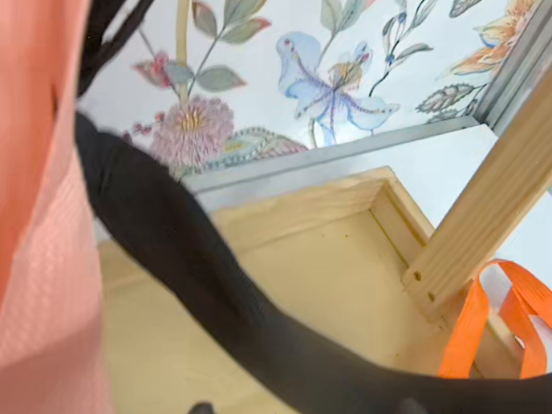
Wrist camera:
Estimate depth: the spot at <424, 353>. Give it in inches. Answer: 19.5 inches
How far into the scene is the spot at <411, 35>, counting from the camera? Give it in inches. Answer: 23.8 inches
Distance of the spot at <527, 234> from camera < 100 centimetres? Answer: yes
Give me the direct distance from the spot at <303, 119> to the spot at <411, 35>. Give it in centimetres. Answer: 15.6 centimetres
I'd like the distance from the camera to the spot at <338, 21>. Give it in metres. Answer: 0.533 metres
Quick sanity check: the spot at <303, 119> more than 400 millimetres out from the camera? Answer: yes
